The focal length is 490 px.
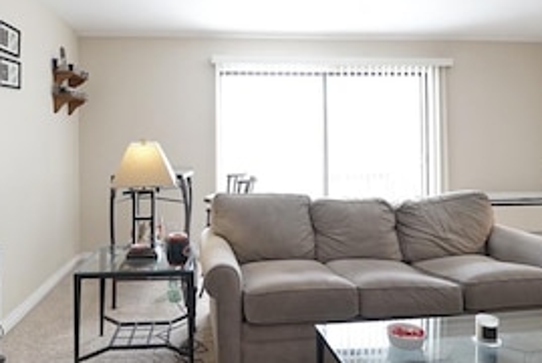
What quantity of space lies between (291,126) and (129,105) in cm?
172

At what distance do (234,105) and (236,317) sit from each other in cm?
303

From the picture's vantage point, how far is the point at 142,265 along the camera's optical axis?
8.78 feet

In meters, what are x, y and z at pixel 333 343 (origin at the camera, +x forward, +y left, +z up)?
(2.08, -0.24, -0.64)

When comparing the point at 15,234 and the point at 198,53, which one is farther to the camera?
the point at 198,53

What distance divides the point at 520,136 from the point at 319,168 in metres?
2.33

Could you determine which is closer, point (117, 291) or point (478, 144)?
point (117, 291)

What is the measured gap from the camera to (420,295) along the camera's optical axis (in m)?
2.72

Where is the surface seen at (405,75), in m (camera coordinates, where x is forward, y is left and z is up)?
(5.52, -1.50, 1.22)

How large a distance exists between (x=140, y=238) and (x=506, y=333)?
7.13 feet

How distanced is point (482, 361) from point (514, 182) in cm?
431

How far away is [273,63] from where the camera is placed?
518 cm

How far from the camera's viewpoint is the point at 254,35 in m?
5.08

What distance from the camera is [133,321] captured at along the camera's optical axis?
3396mm

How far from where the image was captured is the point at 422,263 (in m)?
3.25

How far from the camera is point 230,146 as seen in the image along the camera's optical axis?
5.27 meters

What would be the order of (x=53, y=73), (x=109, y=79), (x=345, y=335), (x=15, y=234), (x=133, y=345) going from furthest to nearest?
(x=109, y=79) > (x=53, y=73) > (x=15, y=234) > (x=133, y=345) > (x=345, y=335)

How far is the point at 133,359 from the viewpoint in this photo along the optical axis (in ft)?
9.35

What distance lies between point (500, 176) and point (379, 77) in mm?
1769

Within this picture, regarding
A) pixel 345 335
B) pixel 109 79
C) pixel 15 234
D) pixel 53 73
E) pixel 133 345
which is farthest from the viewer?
pixel 109 79

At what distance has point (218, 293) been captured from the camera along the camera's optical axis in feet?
8.44

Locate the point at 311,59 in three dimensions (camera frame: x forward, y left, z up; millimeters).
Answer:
(5217, -417, 1335)

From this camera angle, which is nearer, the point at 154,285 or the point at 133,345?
the point at 133,345
